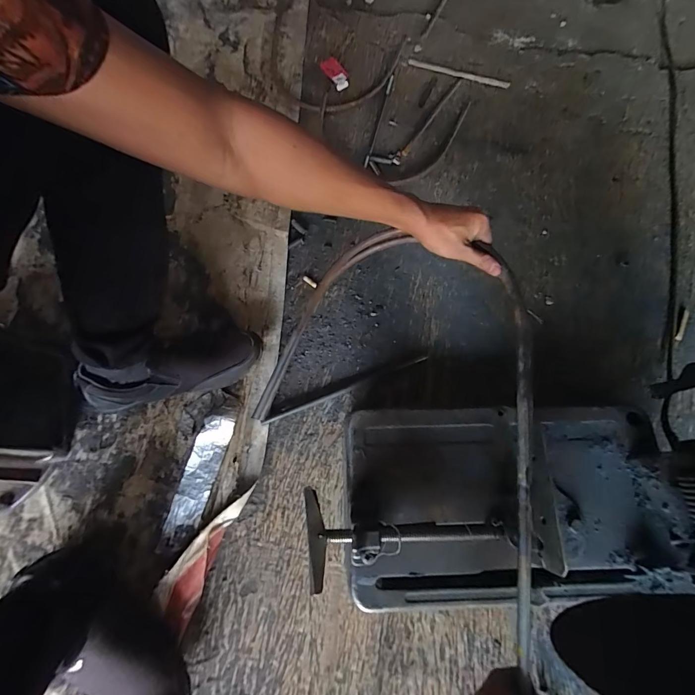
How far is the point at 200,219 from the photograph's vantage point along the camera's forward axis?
71.8 centimetres

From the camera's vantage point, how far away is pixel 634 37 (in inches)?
32.80

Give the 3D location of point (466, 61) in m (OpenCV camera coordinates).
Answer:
(0.269, -0.647, 0.829)

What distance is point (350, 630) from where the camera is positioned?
50.7 cm

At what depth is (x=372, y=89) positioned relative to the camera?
82.0cm

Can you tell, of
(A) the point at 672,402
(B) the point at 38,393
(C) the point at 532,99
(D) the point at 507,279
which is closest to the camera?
(D) the point at 507,279

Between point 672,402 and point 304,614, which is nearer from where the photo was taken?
point 304,614

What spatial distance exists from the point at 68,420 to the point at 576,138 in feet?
3.577

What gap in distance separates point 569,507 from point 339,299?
46.7cm

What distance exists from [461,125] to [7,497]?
1044mm

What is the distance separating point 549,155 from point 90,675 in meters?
1.110

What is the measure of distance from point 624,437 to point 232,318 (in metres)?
0.635

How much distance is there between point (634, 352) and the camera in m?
0.636

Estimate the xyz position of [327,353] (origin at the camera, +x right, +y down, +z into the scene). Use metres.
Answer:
(-0.034, 0.011, 0.634)

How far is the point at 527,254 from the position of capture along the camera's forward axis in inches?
27.00

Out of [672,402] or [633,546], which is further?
[672,402]

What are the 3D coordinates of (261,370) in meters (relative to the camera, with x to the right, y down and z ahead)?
(-0.145, 0.038, 0.619)

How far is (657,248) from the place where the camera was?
691 millimetres

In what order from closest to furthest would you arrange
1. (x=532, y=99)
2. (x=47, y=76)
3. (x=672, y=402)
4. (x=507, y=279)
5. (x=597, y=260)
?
(x=47, y=76) < (x=507, y=279) < (x=672, y=402) < (x=597, y=260) < (x=532, y=99)

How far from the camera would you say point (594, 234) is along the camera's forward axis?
698 mm

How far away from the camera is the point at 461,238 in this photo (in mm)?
461

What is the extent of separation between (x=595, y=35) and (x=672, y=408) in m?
0.835

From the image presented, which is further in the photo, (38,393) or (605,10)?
(605,10)
